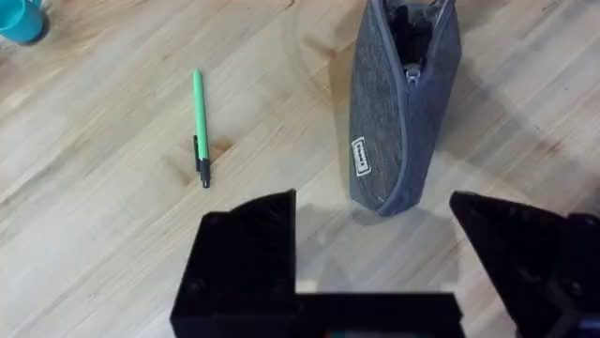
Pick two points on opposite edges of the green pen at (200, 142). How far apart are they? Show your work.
Physical span ~ 14.4 cm
Edges: (195, 69), (204, 186)
Apparent span = sqrt((204 - 195)**2 + (186 - 69)**2) = 117 px
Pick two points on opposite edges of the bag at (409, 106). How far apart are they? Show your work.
Physical span ~ 9.9 cm
Edges: (350, 100), (445, 111)
Apparent span = sqrt((445 - 350)**2 + (111 - 100)**2) = 96 px
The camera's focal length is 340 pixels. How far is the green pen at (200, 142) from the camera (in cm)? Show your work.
Depth = focal length * physical span / apparent span = 340 * 14.4 / 117 = 41.8 cm
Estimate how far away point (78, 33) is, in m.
0.443
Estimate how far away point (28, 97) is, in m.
0.431
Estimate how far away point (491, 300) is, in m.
0.350
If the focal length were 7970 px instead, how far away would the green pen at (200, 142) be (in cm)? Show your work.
Depth = focal length * physical span / apparent span = 7970 * 14.4 / 117 = 980.9 cm
